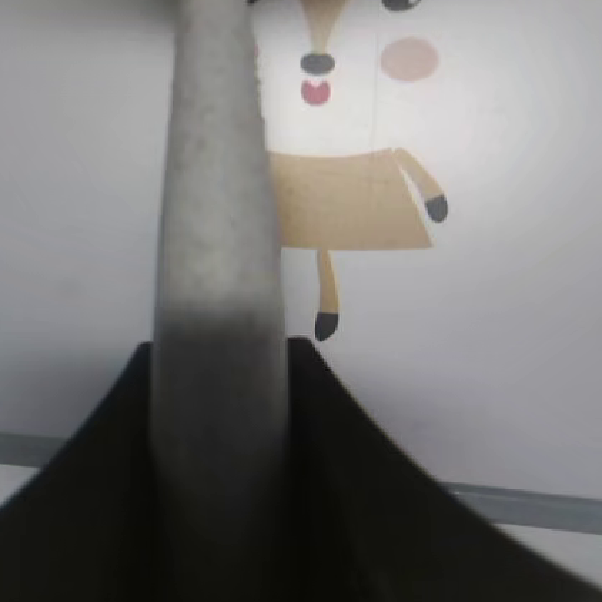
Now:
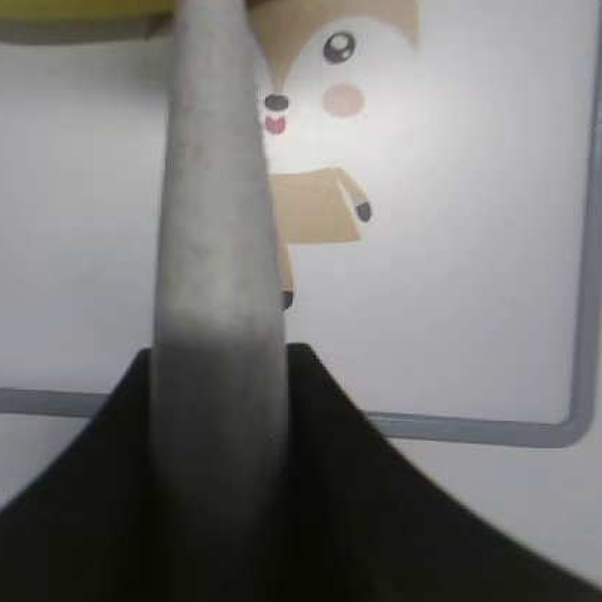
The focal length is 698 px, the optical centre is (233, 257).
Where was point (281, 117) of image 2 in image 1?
[324, 83]
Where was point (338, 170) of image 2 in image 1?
[401, 152]
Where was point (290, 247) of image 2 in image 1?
[334, 254]
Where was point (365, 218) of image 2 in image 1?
[438, 218]
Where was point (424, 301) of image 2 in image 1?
[513, 331]
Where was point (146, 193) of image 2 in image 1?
[146, 180]
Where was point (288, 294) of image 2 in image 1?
[332, 317]
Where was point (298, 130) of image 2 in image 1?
[347, 99]
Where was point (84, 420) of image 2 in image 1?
hidden
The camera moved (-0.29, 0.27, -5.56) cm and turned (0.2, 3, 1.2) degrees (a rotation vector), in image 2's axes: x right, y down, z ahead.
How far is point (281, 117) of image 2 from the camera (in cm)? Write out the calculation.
In image 1: (324, 83)
Lens distortion: small
Without the rotation = (324, 83) rotated by (-0.2, -3, -1.2) degrees = (283, 85)
Disparity in y = 85 - 117 = -32 px
Pixels from centre = 85 - 257 = -172 px
Depth = (focal length * move down - pixels from centre * move ahead) / disparity = (698 * 0.27 - (-172) * (-5.56)) / (-32) = (188.46 - 956.32) / (-32) = -767.86 / (-32) = 24.0 cm
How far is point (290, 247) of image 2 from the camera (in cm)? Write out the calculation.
In image 1: (334, 254)
Lens distortion: small
Without the rotation = (334, 254) rotated by (-0.2, -3, -1.2) degrees = (297, 255)
Disparity in y = 255 - 247 = 8 px, too small to triangulate
Estimated depth: about 23.4 cm
